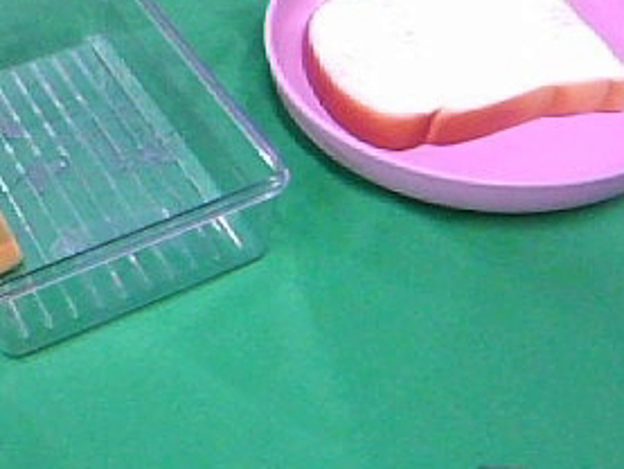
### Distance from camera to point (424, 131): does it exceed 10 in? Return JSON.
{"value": true}

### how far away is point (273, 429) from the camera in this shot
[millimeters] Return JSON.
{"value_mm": 417}

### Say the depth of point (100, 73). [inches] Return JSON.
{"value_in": 21.6}

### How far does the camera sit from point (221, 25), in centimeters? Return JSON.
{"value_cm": 58.1}

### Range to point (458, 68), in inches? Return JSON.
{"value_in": 20.6}

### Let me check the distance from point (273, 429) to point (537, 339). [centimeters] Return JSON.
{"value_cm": 11.3}

